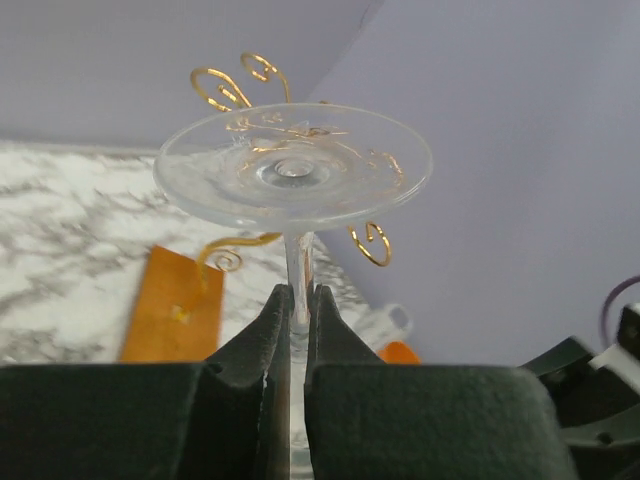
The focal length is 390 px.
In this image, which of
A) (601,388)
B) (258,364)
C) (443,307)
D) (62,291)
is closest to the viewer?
(258,364)

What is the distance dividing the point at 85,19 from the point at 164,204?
0.287 m

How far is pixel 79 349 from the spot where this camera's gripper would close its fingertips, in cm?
41.1

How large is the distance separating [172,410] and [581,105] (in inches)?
31.98

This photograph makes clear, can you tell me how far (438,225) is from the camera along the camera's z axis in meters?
0.823

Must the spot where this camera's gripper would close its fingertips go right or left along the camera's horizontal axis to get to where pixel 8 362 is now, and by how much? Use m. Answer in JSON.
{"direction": "left", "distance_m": 0.312}

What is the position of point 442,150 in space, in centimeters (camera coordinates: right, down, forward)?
(24.2, -19.2, 79.5)

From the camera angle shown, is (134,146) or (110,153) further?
(134,146)

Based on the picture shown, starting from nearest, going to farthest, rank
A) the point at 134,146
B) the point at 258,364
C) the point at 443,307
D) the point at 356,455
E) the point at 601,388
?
the point at 356,455 → the point at 258,364 → the point at 601,388 → the point at 134,146 → the point at 443,307

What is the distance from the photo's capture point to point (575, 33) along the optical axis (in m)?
0.648

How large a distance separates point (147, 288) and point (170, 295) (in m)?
0.032

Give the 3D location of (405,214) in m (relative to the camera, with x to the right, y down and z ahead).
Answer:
(0.179, -0.066, 0.857)

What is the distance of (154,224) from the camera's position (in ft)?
2.077

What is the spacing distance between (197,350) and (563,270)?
645mm

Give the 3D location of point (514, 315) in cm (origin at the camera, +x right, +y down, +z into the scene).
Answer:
(37.8, 13.9, 77.0)

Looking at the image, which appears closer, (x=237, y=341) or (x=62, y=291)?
(x=237, y=341)

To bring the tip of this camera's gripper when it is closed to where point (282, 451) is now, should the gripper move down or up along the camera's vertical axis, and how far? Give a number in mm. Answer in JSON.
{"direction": "down", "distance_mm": 26}

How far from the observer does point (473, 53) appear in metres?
0.737

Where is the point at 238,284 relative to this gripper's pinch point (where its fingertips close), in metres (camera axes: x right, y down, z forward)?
(-0.139, 0.049, 0.523)

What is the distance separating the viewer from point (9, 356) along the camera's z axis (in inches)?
15.58

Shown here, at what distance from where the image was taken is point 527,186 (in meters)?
0.722

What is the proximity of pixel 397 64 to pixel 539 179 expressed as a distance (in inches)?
14.49

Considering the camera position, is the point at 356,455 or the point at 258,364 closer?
the point at 356,455

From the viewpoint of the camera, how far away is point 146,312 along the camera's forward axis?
19.75 inches

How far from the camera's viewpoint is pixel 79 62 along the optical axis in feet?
1.728

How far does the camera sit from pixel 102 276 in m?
0.517

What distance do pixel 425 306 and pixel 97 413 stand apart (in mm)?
876
